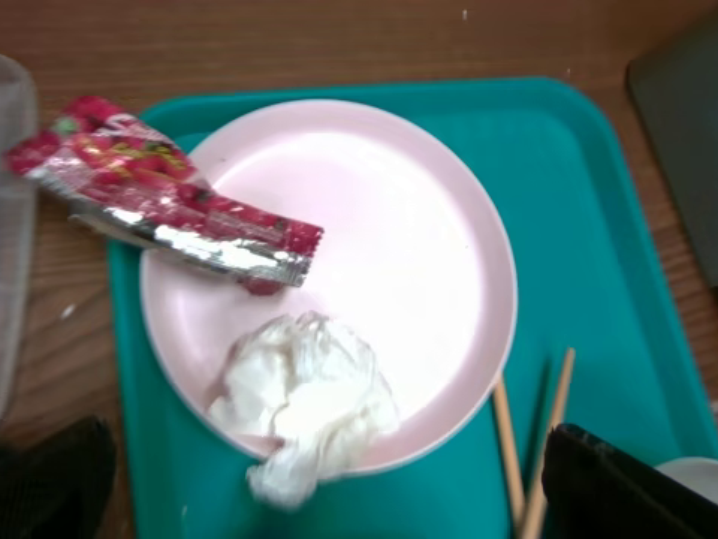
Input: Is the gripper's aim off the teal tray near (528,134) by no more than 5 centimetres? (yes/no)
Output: no
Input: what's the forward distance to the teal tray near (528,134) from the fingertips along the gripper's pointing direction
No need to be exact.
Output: ~25 centimetres
